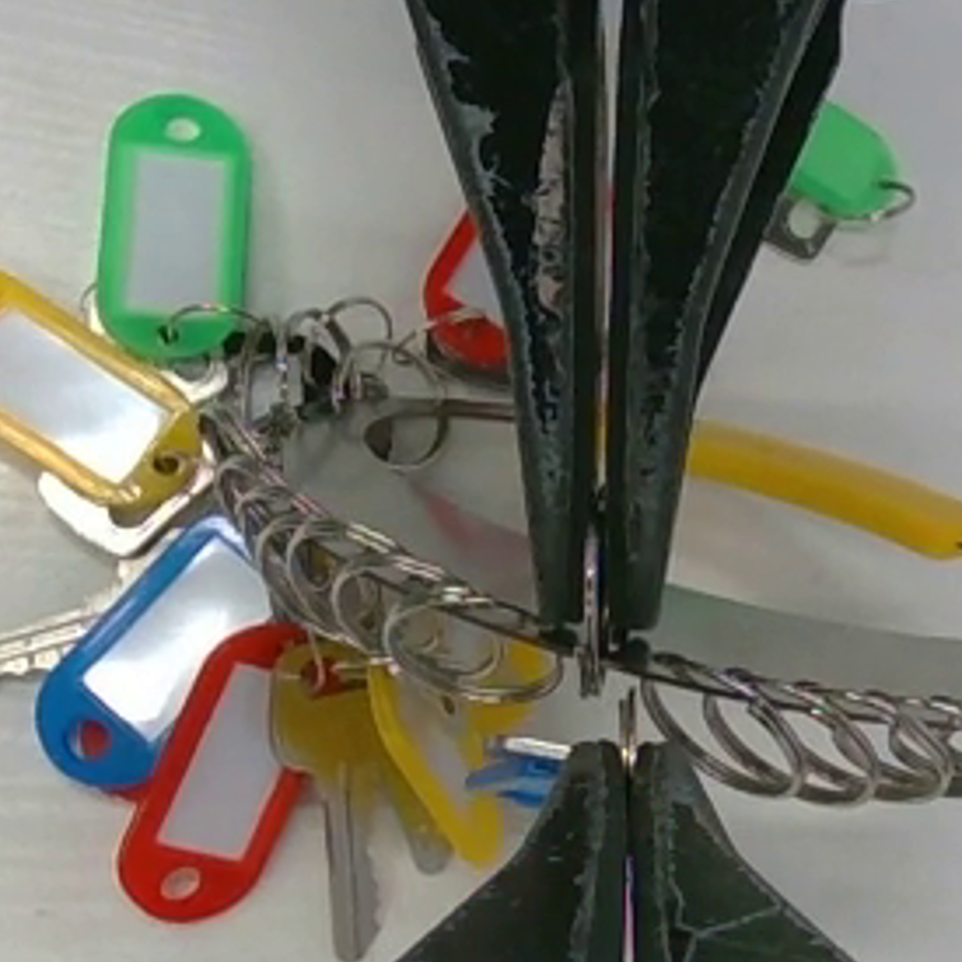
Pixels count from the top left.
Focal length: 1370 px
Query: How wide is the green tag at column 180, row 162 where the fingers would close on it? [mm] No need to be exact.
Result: 23
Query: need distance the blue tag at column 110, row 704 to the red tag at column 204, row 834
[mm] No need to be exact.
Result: 24
